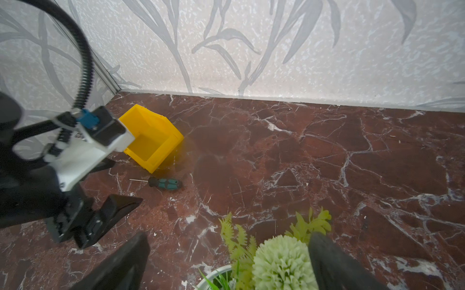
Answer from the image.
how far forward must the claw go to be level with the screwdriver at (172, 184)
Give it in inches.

I'd say 9 inches.

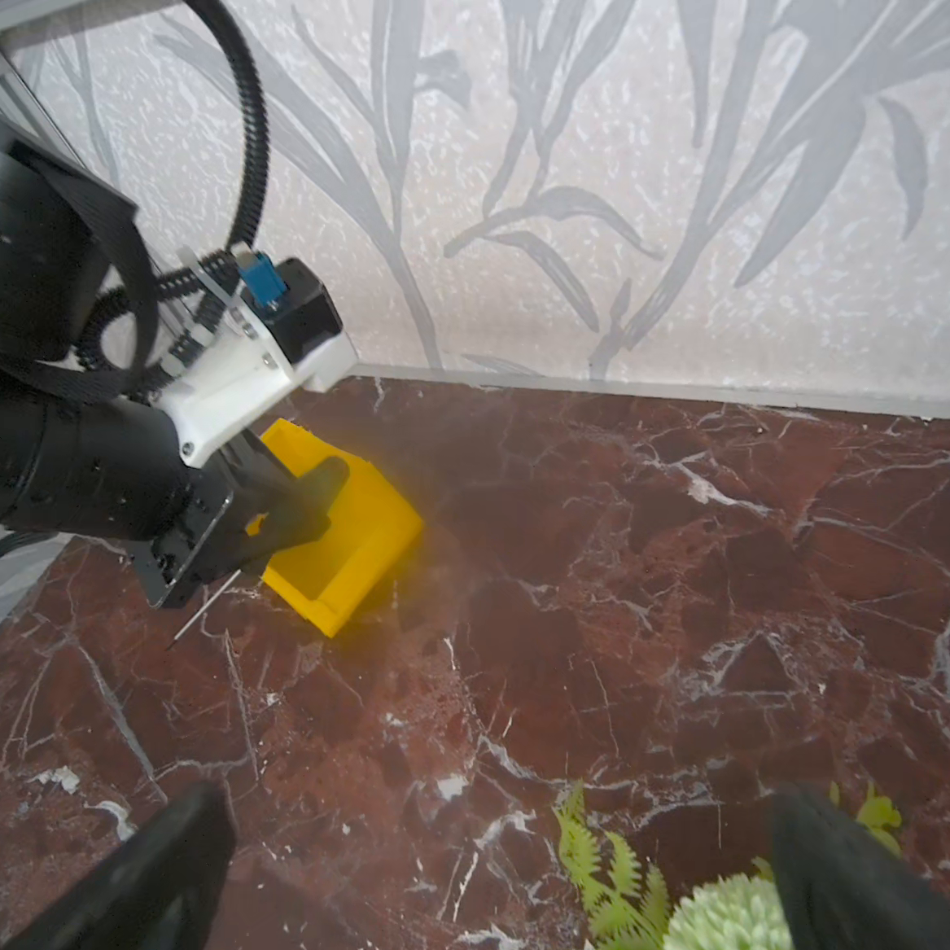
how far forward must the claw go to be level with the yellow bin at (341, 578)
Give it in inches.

I'd say 12 inches.

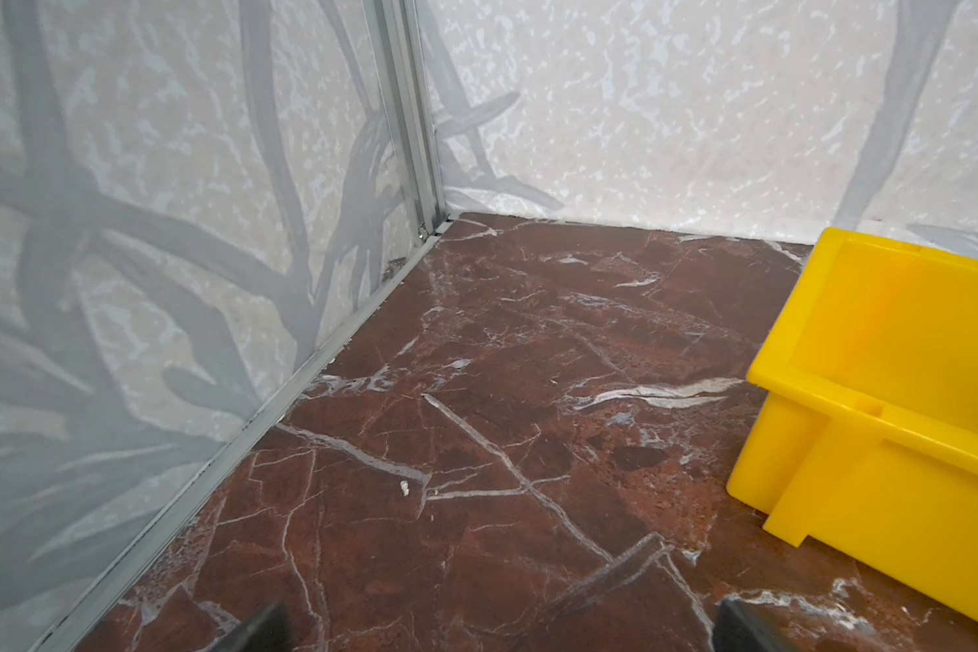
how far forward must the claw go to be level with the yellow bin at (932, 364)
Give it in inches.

I'd say 5 inches.

